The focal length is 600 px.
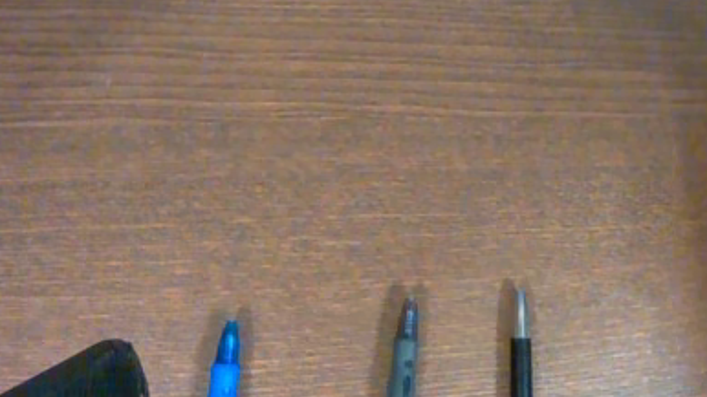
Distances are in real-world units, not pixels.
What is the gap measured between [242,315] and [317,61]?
0.12 m

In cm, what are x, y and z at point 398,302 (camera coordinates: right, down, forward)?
(2.0, 4.5, 26.0)

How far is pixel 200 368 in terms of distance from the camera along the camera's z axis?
0.848 ft

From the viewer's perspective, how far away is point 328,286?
262mm

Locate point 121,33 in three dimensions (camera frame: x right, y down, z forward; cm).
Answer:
(-10.1, -7.3, 27.5)

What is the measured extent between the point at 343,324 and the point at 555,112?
0.14m

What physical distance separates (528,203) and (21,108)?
0.22 metres

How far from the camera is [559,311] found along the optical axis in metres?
0.26

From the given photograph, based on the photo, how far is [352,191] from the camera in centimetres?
26.6

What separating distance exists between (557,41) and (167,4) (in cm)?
18.2

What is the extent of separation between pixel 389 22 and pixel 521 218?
4.32 inches

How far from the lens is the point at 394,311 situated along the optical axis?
260 mm

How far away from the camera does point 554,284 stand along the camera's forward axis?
0.26m

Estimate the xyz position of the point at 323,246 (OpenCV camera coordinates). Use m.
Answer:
(-0.012, 0.020, 0.264)

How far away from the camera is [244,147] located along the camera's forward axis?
0.27 m

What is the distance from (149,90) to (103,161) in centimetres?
3.6

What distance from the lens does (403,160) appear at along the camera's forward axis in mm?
268

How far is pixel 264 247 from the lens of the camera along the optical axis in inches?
10.38
